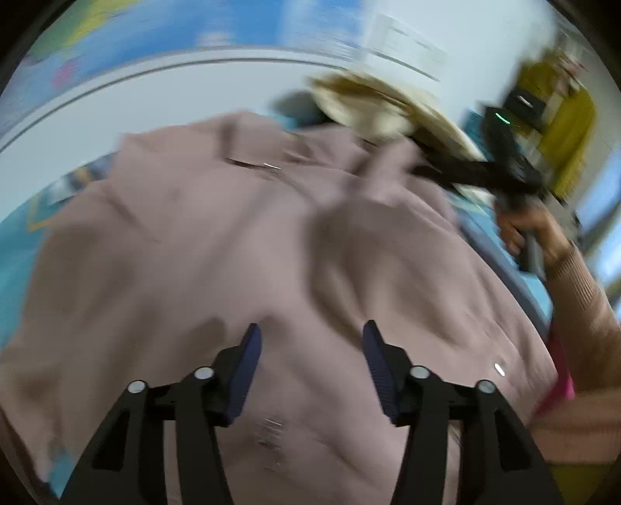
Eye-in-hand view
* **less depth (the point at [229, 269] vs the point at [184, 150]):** the point at [229, 269]
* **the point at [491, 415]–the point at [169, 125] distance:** 353 mm
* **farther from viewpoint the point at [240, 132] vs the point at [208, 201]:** the point at [240, 132]
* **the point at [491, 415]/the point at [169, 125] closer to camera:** the point at [491, 415]
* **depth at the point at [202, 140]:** 217 mm
